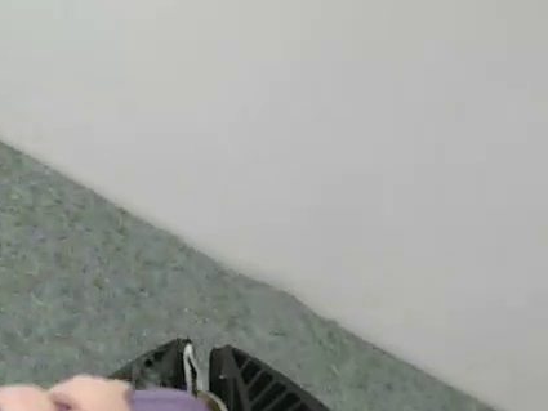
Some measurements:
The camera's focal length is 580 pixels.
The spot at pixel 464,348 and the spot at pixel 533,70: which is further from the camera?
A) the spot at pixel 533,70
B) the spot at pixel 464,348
B)
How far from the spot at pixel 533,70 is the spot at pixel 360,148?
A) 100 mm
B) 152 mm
A)
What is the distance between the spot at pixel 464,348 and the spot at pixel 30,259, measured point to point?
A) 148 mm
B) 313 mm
B)
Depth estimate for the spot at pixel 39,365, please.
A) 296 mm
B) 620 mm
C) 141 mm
A)
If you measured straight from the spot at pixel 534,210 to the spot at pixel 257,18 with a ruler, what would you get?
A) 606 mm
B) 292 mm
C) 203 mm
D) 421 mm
C)
